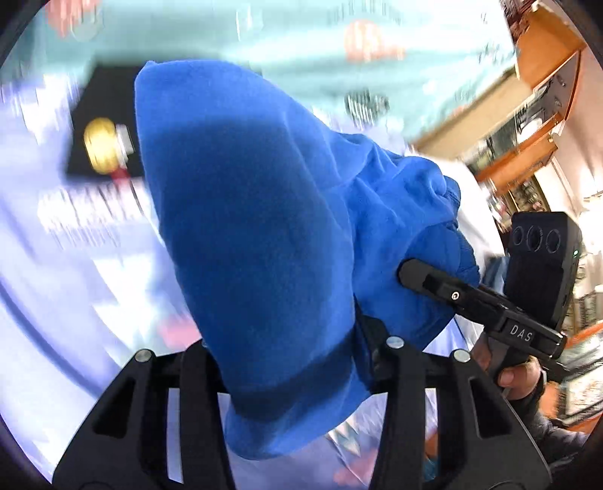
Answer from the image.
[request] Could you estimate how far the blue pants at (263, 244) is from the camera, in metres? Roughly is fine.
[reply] 0.07 m.
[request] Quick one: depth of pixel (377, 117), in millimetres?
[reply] 607 mm.
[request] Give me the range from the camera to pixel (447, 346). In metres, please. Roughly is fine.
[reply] 0.49 m.
